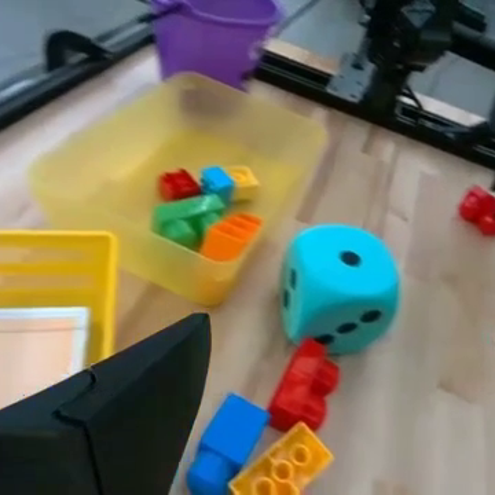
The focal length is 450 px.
**What distance lies between the teal die near [340, 277] and the tips of the gripper (inches)? Leave out the unit.**
8.8

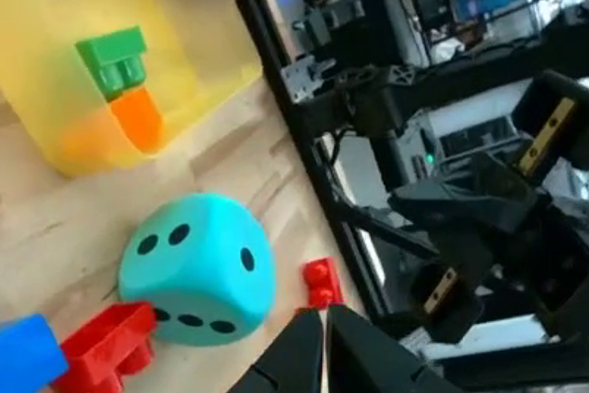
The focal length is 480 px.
**What distance lies between the translucent yellow bin near [22, 15] and the tips of the gripper (inches)? Leave out the unit.**
9.4

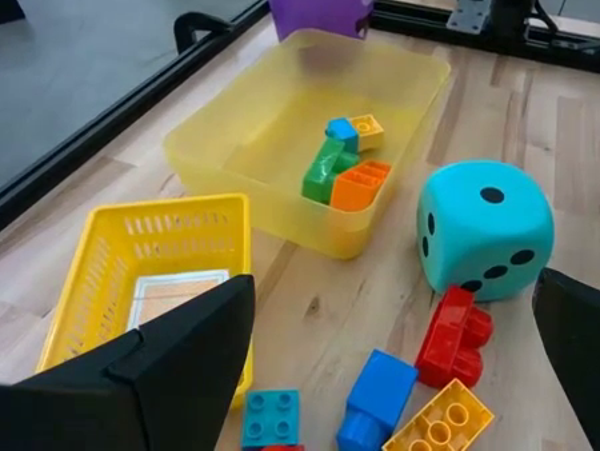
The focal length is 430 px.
**What distance lies between the orange-yellow brick near [454, 418] and the tips of the gripper (inches)? Leave out the unit.**
7.7

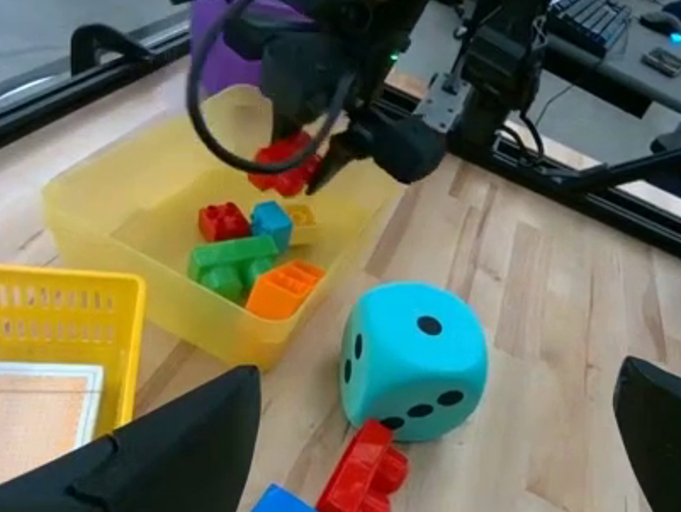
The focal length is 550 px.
**What distance lies between the die near [411, 361] and the tips of the gripper (inches)? Leave out the unit.**
8.6

